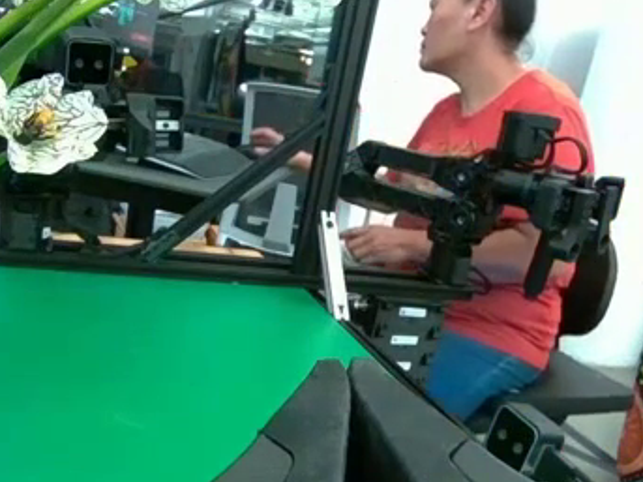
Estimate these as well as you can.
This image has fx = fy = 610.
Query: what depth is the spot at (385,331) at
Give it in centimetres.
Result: About 91.5 centimetres.
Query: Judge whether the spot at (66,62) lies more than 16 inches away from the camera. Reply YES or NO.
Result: YES.
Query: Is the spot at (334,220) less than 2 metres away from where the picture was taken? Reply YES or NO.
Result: YES.
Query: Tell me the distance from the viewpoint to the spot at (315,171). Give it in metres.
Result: About 0.809 metres.
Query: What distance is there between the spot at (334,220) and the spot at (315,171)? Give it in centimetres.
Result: About 6.9 centimetres.
